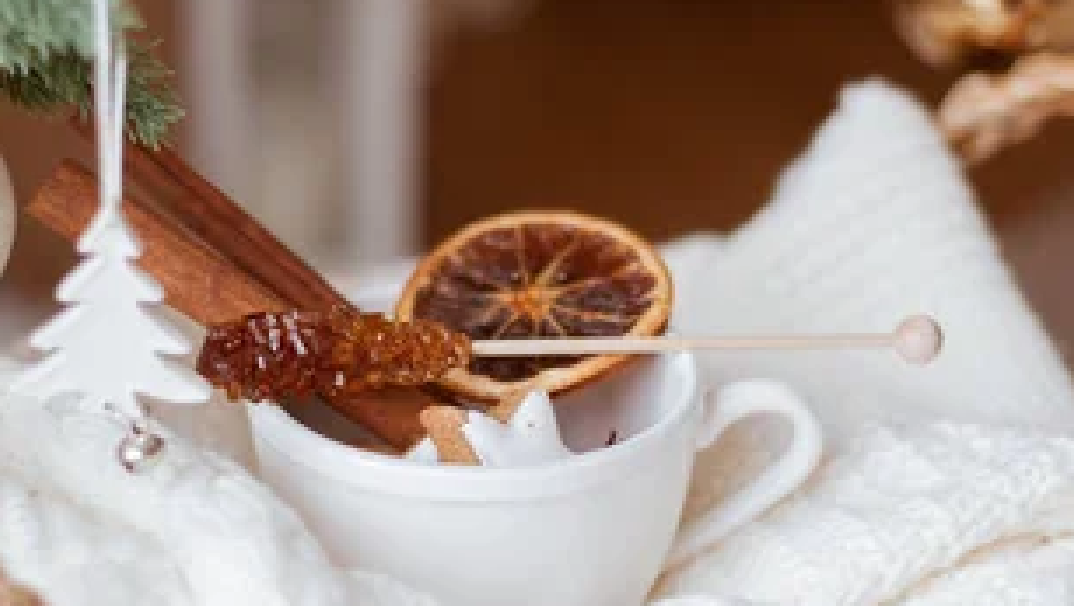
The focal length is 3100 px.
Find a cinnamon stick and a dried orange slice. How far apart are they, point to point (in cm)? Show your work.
Cinnamon stick: pixel (218, 285), depth ≈ 67.9 cm
Dried orange slice: pixel (540, 292), depth ≈ 70.9 cm
Offset in the image plane ≈ 7.1 cm
Depth offset = 70.9 − 67.9 = 3.0 cm
Total distance = √(offset in the image plane² + depth offset²) = √(7.1² + 3.0²) = 7.7 cm
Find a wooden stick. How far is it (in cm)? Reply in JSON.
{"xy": [897, 341], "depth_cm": 66.9}
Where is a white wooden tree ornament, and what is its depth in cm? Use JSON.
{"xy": [110, 271], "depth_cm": 62.3}
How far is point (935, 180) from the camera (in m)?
0.80
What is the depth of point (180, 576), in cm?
61.3
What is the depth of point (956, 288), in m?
0.79
